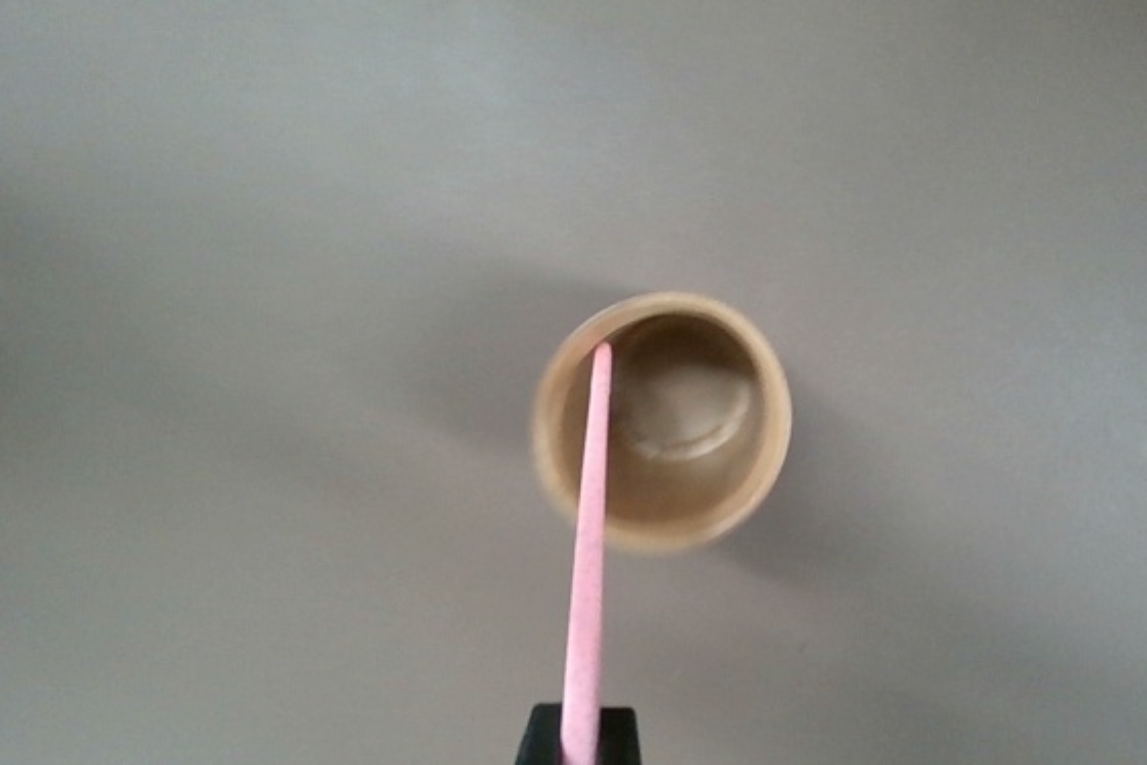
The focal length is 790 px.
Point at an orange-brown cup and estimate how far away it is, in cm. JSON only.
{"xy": [700, 393], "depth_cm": 36.1}
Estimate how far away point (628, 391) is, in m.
0.36
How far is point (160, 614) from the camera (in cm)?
42.8
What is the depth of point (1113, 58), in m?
0.34
